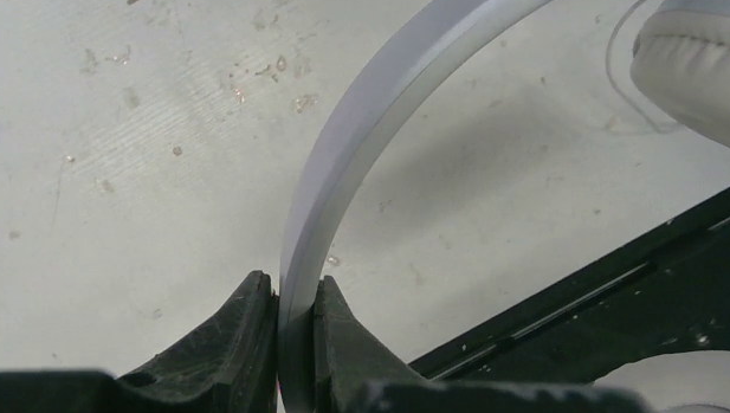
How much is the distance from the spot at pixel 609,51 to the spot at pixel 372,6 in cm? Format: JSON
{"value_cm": 19.2}

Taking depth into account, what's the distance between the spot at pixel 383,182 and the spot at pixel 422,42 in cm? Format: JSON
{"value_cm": 30.5}

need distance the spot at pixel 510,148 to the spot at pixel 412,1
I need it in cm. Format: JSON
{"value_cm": 13.6}

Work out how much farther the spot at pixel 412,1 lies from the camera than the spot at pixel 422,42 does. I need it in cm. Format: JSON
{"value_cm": 29.2}

